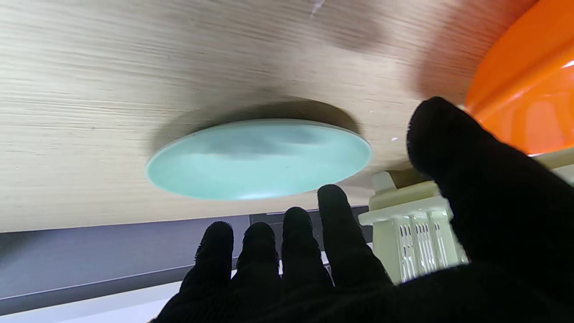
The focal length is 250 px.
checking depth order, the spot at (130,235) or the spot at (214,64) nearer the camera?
spot at (214,64)
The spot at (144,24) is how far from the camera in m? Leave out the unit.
0.091
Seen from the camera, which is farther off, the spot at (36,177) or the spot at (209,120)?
spot at (36,177)
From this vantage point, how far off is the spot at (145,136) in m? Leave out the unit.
0.164
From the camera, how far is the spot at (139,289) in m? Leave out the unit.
0.435
